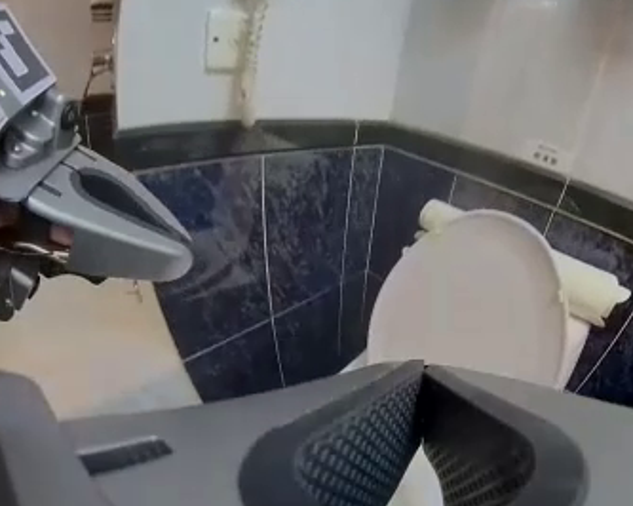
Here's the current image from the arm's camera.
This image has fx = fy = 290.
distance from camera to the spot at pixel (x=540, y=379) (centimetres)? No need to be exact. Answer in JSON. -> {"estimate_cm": 32}
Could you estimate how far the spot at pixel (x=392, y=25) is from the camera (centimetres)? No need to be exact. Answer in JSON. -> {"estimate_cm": 53}
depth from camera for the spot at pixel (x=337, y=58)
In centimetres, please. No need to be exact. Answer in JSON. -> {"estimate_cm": 52}
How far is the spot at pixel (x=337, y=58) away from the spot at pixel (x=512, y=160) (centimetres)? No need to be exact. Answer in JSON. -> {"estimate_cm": 42}
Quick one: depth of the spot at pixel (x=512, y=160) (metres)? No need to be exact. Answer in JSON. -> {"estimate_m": 0.45}
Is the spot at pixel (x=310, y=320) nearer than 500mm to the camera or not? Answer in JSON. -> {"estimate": false}
